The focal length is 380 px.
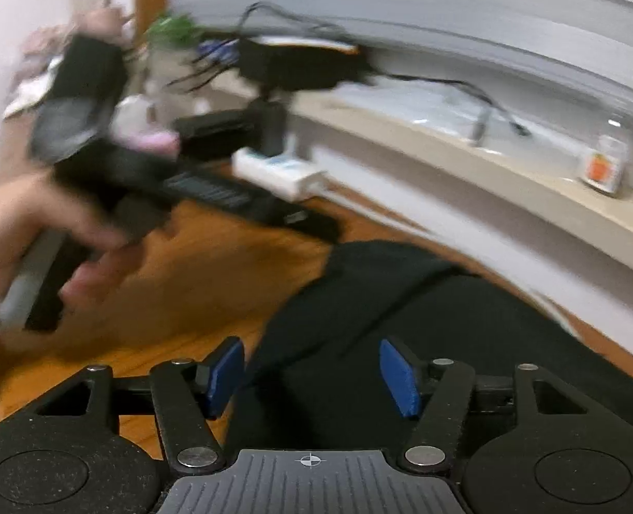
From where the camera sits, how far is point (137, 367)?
0.234m

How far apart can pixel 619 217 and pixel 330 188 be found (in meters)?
0.316

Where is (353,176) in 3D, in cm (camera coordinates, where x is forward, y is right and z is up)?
(44.9, 4.4, 9.5)

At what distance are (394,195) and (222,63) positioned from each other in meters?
0.326

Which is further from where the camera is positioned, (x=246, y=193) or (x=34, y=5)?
(x=34, y=5)

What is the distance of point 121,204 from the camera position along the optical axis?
0.187 meters

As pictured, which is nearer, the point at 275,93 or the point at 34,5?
the point at 275,93

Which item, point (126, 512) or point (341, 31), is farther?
point (341, 31)

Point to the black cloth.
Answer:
(433, 331)

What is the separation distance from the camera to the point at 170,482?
52mm

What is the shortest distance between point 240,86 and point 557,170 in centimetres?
39.7

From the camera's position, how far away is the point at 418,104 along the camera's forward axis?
0.368 meters

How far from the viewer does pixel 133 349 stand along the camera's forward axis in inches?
9.74

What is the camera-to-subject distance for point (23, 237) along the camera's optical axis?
0.173 meters

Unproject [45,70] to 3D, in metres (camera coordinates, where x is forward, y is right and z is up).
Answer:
(0.997, -0.957, 0.661)

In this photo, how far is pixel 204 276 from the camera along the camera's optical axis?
0.320m

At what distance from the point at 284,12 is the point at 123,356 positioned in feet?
1.821

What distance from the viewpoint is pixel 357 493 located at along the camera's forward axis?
1.96 inches
